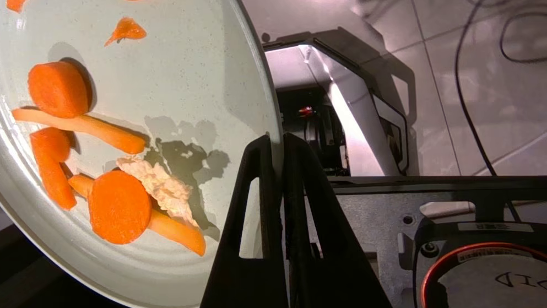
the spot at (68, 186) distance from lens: 0.22 metres
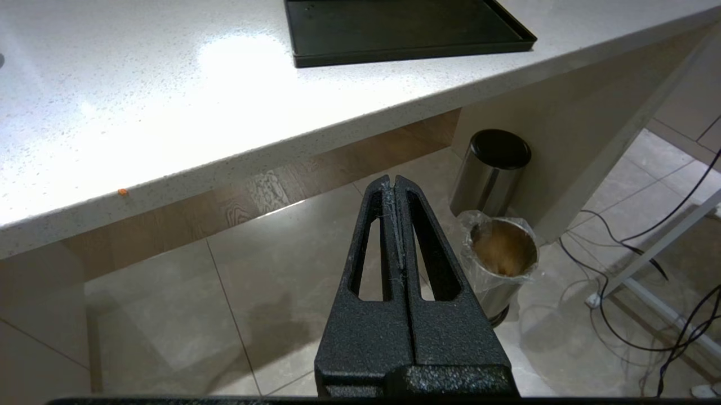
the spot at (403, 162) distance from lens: 1.58 metres
